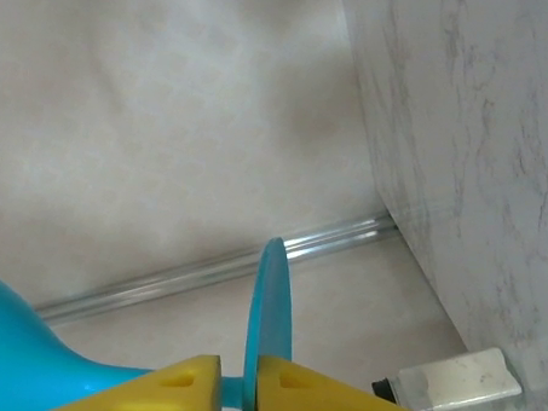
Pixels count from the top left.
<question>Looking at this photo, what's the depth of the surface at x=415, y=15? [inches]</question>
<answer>It's about 14.8 in away.</answer>
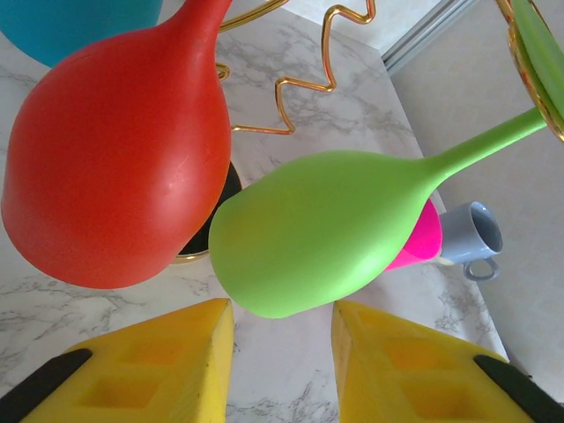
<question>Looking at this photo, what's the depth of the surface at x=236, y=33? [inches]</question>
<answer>It's about 20.8 in away.</answer>
